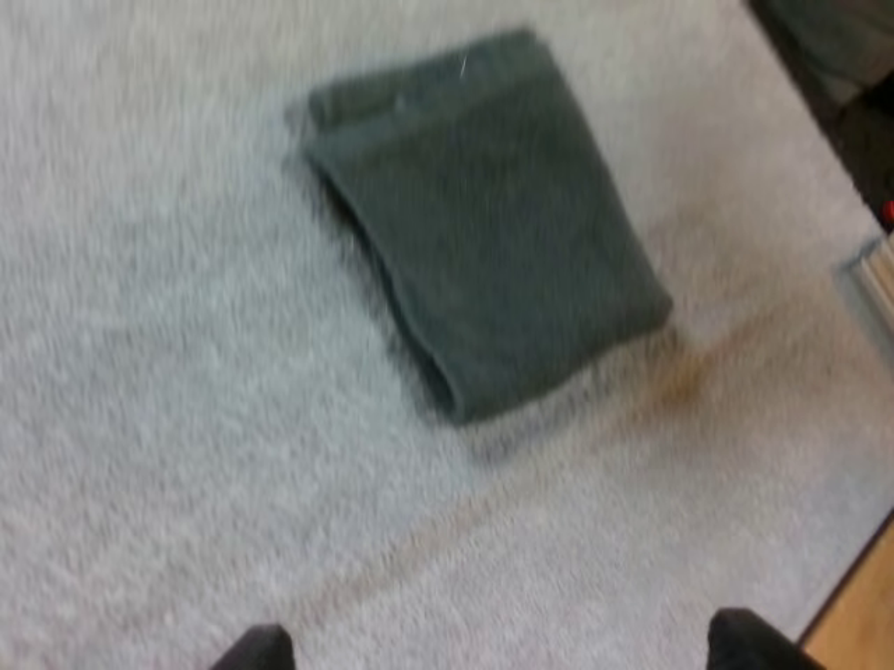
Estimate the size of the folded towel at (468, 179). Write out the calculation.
True span ≈ 15.0 cm
Edge pixels: (407, 65), (573, 372)
Apparent span = sqrt((573 - 407)^2 + (372 - 65)^2) = 349 px
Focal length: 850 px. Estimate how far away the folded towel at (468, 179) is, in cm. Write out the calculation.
Depth = focal length * true span / apparent span = 850 * 15.0 / 349 = 36.5 cm
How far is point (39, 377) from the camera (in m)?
0.249
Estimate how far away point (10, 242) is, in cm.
25.7
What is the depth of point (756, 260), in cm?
46.7
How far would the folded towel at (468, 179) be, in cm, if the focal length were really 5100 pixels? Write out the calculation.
Depth = focal length * true span / apparent span = 5100 * 15.0 / 349 = 219.2 cm
